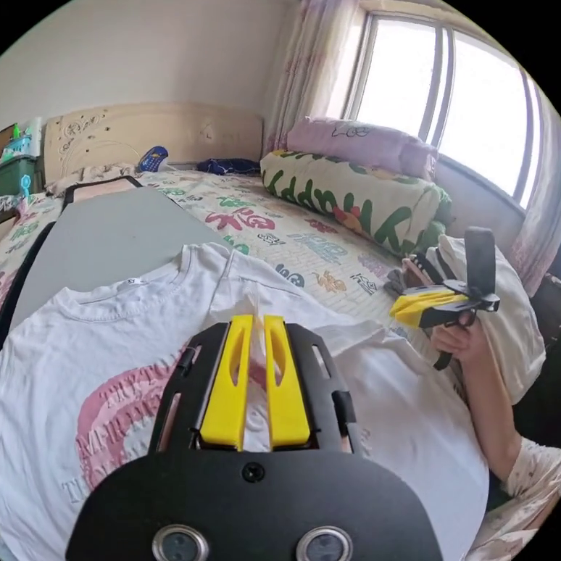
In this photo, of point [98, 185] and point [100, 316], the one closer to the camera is point [100, 316].
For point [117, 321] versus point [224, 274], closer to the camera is point [117, 321].
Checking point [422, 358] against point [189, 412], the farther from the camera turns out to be point [422, 358].
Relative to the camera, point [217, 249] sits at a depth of 37.7 cm.
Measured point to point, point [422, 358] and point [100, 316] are 54.1 cm apart.
